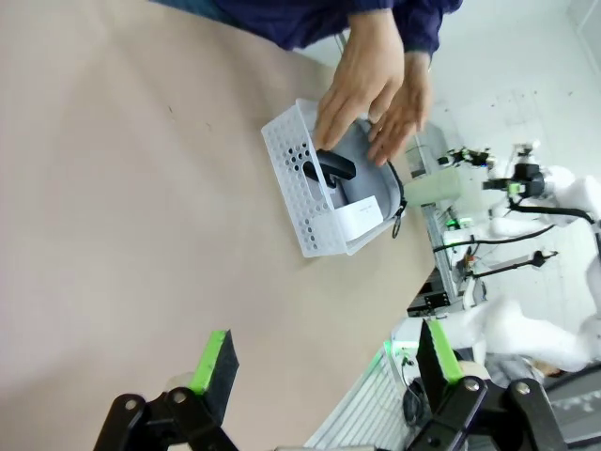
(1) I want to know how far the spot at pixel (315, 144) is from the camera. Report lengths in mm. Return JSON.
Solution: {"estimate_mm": 420}
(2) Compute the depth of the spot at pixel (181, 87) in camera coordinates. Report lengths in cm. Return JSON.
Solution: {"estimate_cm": 36.2}
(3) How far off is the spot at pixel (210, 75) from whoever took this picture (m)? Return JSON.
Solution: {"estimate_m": 0.408}
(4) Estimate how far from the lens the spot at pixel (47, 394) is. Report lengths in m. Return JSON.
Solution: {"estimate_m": 0.178}
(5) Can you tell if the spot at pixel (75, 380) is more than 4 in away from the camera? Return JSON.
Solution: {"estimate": true}
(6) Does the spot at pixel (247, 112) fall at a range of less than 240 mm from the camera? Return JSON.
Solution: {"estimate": false}
